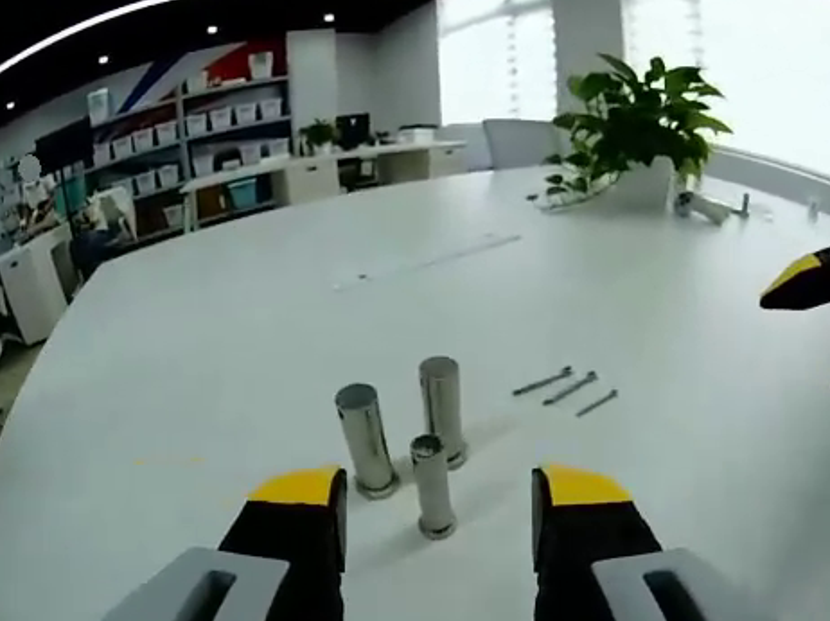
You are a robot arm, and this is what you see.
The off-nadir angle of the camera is 62°.
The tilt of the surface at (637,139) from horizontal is 68°.
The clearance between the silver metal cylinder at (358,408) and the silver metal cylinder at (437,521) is 2.5 cm.
